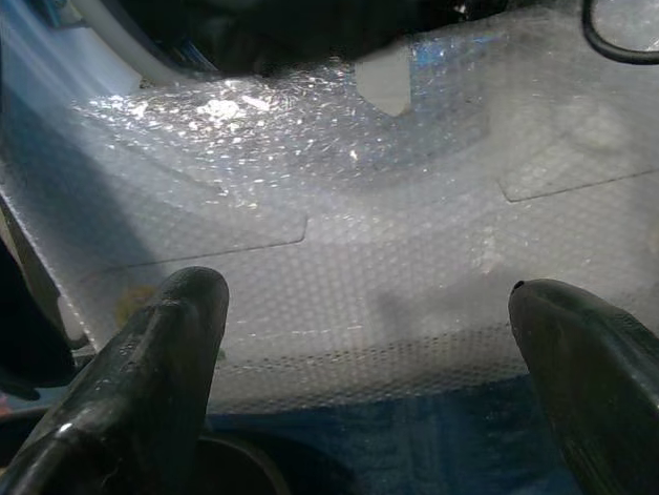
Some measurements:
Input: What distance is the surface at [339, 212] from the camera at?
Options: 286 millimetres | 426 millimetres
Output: 286 millimetres
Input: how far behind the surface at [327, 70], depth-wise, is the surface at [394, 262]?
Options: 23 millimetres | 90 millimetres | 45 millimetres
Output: 45 millimetres
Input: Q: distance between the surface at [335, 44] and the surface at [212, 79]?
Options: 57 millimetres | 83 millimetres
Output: 83 millimetres
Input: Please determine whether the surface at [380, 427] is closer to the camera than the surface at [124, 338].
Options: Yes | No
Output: No
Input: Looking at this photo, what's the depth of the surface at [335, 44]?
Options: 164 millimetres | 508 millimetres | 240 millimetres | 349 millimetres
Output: 240 millimetres
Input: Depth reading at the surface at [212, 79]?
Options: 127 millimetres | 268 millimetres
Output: 268 millimetres
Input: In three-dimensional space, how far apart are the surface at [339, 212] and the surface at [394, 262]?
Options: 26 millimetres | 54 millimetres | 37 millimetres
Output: 54 millimetres
